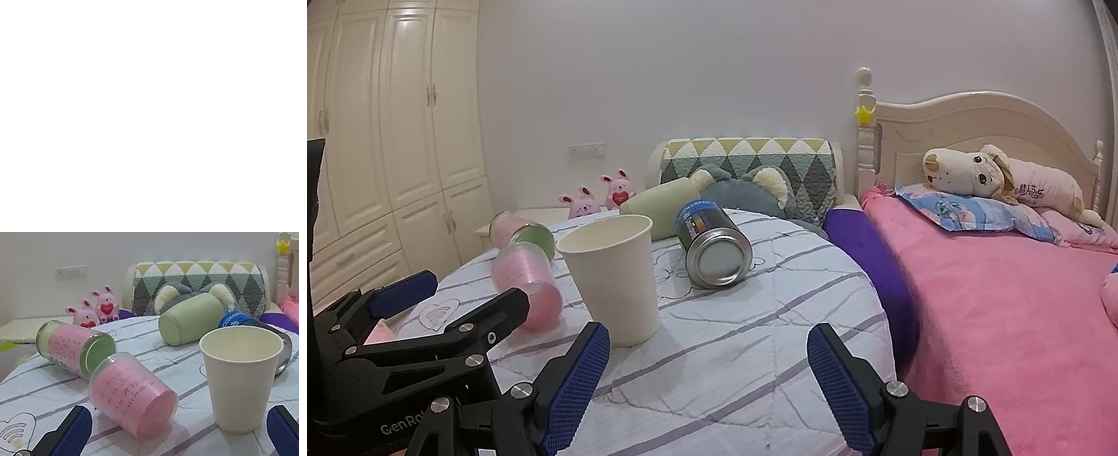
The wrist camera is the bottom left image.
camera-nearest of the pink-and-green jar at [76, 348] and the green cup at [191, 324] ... the pink-and-green jar
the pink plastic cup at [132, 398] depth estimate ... 19 centimeters
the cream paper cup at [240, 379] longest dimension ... 10 centimeters
